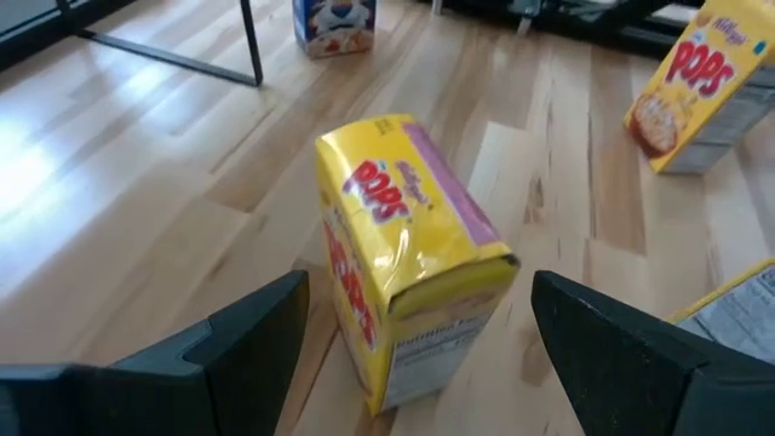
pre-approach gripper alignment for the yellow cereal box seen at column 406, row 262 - left: 0.6 cm, up: 0.9 cm
